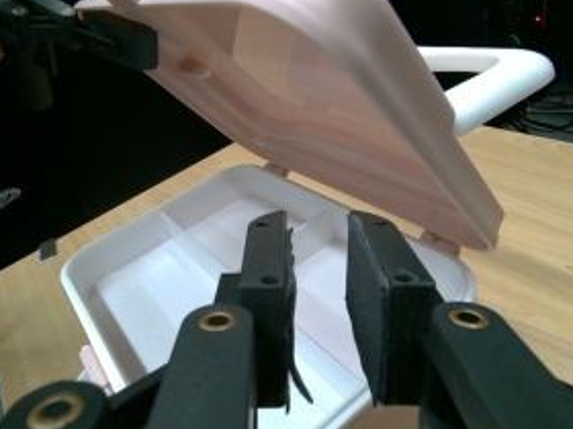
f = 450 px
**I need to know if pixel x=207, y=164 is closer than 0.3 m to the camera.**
No.

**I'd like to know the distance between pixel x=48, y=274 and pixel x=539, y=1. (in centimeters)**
197.8 cm.

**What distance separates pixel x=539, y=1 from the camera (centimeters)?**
173.8 cm.

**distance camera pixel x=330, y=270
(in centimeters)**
26.4 cm.

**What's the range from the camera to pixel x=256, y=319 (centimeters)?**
7.5 cm.

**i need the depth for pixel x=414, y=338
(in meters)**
0.076 m.

